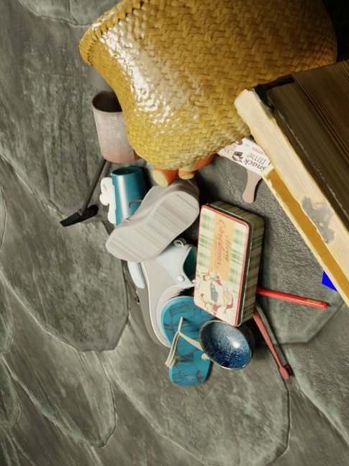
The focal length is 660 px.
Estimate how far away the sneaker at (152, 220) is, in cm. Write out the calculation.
Edges: (192, 182), (122, 259)
Real size parallel to the image plane: about 19.2 cm
Size in the image = sqrt((192 - 122)^2 + (259 - 182)^2) = 104 px
Depth = focal length * real size / size in the image = 660 * 19.2 / 104 = 121.8 cm
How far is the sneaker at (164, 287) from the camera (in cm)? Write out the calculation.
Edges: (168, 245), (168, 346)
Real size parallel to the image plane: about 20.2 cm
Size in the image = 346 - 245 = 101 px
Depth = focal length * real size / size in the image = 660 * 20.2 / 101 = 132.0 cm
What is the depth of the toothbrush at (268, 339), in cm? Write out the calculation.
Edges: (254, 309), (289, 378)
Real size parallel to the image plane: about 14.3 cm
Size in the image = sqrt((289 - 254)^2 + (378 - 309)^2) = 77 px
Depth = focal length * real size / size in the image = 660 * 14.3 / 77 = 122.6 cm
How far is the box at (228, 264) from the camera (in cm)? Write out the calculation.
Edges: (234, 205), (220, 319)
Real size parallel to the image plane: about 20.3 cm
Size in the image = sqrt((234 - 220)^2 + (319 - 205)^2) = 115 px
Depth = focal length * real size / size in the image = 660 * 20.3 / 115 = 116.5 cm
